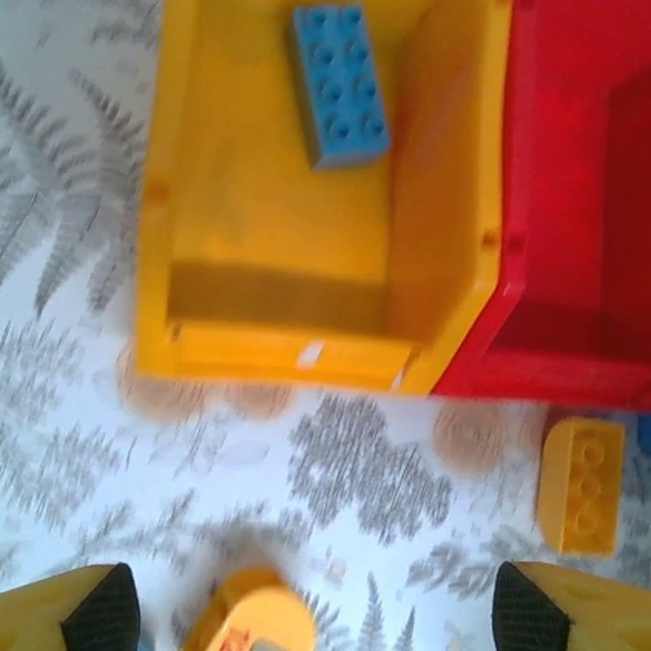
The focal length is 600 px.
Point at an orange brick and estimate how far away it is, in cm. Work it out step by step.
Location: (583, 483)
Opposite edges: (574, 554), (585, 417)
Size in pixels = sqrt((585 - 574)^2 + (554 - 417)^2) = 137 px
Real size: about 6.5 cm
Depth = focal length * real size / size in pixels = 600 * 6.5 / 137 = 28.5 cm
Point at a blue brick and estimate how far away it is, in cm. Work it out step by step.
Location: (340, 85)
Opposite edges: (305, 90), (377, 77)
Size in pixels = sqrt((377 - 305)^2 + (90 - 77)^2) = 73 px
Real size: about 3.2 cm
Depth = focal length * real size / size in pixels = 600 * 3.2 / 73 = 26.3 cm
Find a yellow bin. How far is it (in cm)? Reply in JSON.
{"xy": [255, 216], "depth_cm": 26.3}
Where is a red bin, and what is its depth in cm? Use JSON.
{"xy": [625, 170], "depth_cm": 29.9}
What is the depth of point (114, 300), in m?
0.249
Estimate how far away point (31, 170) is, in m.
0.242
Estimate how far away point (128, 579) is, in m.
0.090
